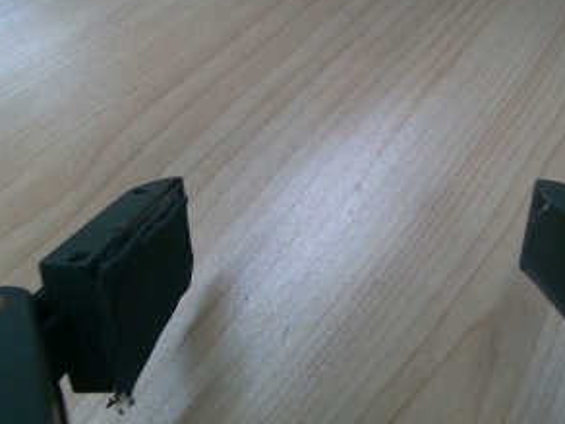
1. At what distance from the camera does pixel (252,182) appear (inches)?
roughly 5.4 inches
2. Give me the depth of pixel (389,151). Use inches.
roughly 5.5 inches
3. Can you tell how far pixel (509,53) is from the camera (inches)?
roughly 6.2 inches
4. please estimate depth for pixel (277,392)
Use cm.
roughly 10.8 centimetres
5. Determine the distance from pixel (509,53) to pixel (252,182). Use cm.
roughly 11.7 centimetres
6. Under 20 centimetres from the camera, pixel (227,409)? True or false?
true
